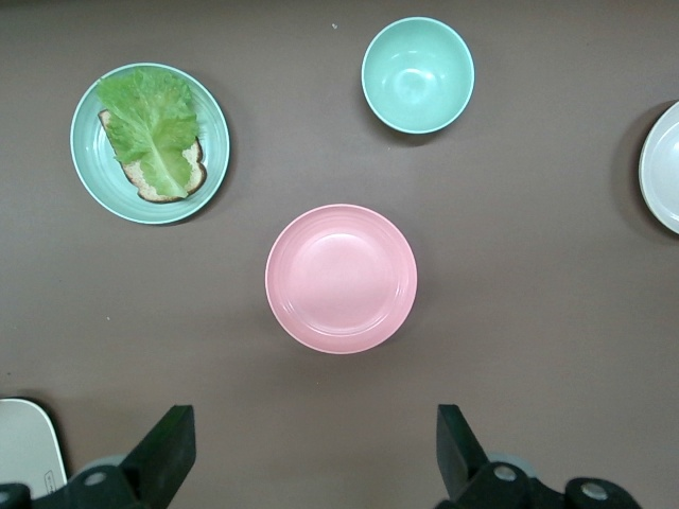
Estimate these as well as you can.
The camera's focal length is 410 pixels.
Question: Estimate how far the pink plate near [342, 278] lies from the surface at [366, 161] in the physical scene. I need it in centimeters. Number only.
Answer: 15.9

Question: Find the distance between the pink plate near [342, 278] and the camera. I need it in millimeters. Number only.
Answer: 560

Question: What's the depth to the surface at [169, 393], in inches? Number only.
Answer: 22.5

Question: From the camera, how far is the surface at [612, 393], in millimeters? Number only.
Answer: 583

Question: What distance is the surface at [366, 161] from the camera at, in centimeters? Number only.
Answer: 54.7

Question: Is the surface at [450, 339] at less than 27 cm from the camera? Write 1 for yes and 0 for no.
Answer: 0

